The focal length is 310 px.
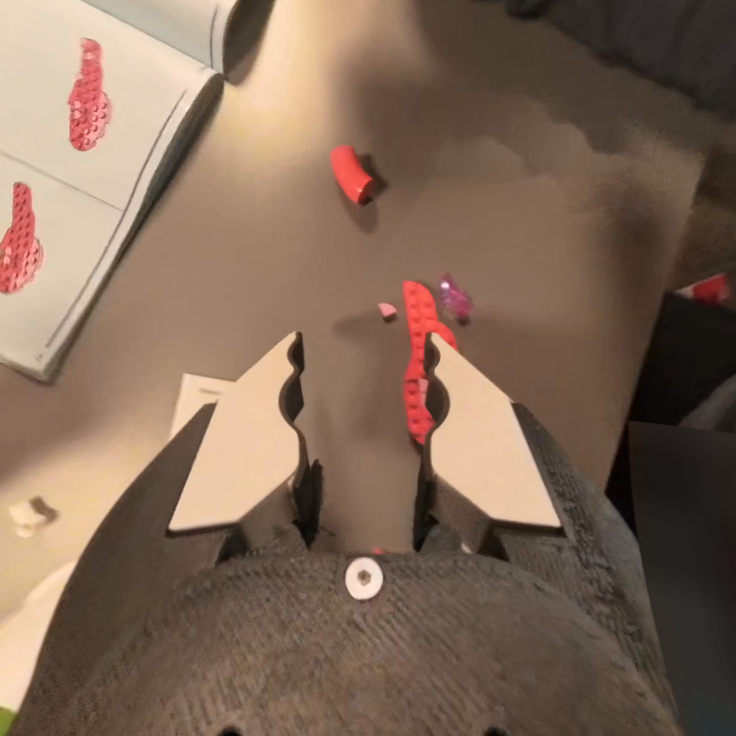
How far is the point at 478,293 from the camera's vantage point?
18.7 centimetres

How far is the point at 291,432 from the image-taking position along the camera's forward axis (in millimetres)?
82

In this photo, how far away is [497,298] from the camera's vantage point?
0.188 m

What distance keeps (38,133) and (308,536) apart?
259 millimetres

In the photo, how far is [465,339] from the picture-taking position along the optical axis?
0.185 meters

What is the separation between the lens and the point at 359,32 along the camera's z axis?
7.43 inches

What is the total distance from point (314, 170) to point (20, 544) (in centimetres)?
25.3

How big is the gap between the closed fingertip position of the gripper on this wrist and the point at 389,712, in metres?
0.128

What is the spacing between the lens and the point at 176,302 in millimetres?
171

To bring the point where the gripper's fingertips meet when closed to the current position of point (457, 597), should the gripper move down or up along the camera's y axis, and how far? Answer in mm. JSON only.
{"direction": "down", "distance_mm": 51}

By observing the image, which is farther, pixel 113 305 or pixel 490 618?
pixel 113 305

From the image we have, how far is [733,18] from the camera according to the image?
167 mm

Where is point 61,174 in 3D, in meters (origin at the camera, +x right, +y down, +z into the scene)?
(-0.163, -0.103, 0.165)

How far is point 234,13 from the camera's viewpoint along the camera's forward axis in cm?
18.3

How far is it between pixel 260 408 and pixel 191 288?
120 millimetres

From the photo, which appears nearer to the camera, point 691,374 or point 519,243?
point 519,243

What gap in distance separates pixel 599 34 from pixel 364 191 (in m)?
0.185

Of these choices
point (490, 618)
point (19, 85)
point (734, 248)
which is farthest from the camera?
point (734, 248)

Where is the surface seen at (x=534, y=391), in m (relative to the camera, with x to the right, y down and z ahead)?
(0.101, 0.014, 0.187)

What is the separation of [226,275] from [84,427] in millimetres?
110

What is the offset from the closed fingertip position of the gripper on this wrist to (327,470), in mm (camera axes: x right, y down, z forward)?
(-23, 73, 21)

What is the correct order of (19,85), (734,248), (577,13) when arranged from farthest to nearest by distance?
(734,248), (577,13), (19,85)

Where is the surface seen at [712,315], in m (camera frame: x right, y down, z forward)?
(0.349, -0.053, 0.313)

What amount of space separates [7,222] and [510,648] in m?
0.269

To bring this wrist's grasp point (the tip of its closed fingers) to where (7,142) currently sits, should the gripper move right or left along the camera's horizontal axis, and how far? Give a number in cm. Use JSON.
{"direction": "left", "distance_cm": 19.1}

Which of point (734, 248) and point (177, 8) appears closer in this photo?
point (177, 8)

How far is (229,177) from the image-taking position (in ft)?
0.583
